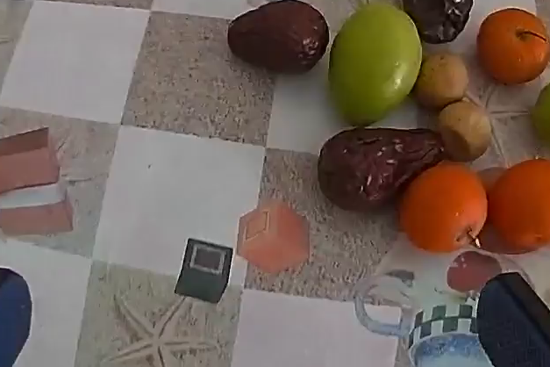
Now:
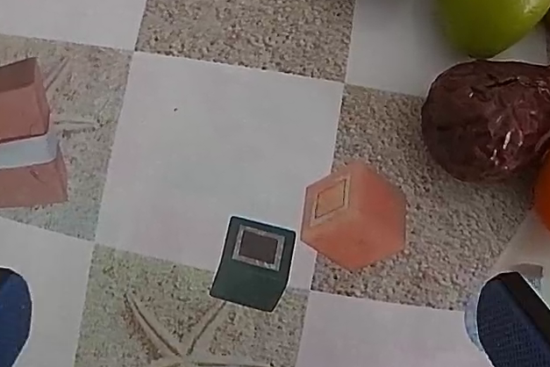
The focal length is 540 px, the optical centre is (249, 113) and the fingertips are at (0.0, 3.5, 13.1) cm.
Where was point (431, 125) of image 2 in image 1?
[322, 173]
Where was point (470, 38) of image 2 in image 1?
[351, 113]
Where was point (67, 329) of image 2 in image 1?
[71, 322]
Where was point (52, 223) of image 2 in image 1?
[61, 246]
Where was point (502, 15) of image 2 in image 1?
[371, 97]
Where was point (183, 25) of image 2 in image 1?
[154, 106]
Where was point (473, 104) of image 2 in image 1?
[345, 157]
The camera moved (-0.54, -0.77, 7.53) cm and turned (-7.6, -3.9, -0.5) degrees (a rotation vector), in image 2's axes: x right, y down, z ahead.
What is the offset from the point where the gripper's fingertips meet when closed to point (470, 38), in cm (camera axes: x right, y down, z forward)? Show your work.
Match in image 1: (351, 113)
Lens distortion: too large to triangulate
Depth by eye: about 14.8 cm
Right of the camera: about 6.5 cm
Down from the camera: about -2.2 cm
From the fingertips = (right, down, depth) - fingertips = (6.5, -2.2, 14.8) - (0.0, 3.5, 13.1) = (6.5, -5.7, 1.7) cm
Between the fingers? no
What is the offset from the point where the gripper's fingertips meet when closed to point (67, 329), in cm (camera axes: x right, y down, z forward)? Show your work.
Match in image 1: (71, 322)
Lens distortion: large, but it has little effect on this depth
With the camera's turn undone = (71, 322) rotated by (7.6, 3.9, 0.5) degrees = (116, 239)
Shift in y = 239 - 329 = -90 px
Pixels from centre = 239 - 113 = 126 px
Depth = (focal length * move down - pixels from centre * move ahead) / shift = (540 * (-0.77) - 126 * 7.53) / (-90) = (-415.8 - 948.78) / (-90) = -1364.58 / (-90) = 15.2 cm
Right of the camera: about -5.6 cm
Down from the camera: about 6.7 cm
From the fingertips = (right, down, depth) - fingertips = (-5.6, 6.7, 15.2) - (0.0, 3.5, 13.1) = (-5.6, 3.2, 2.1) cm
Between the fingers? no
